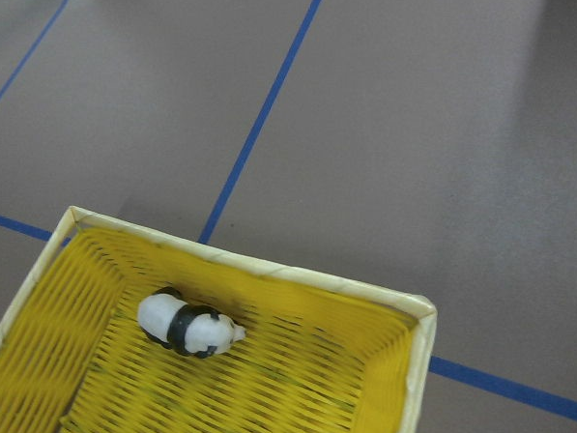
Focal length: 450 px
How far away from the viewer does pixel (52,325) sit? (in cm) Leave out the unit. 33.7
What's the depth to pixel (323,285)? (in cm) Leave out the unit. 25.3
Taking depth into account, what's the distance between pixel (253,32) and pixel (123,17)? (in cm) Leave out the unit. 20.5
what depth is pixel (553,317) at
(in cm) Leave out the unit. 27.6
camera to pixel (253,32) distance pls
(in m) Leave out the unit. 0.480
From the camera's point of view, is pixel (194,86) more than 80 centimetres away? Nope.
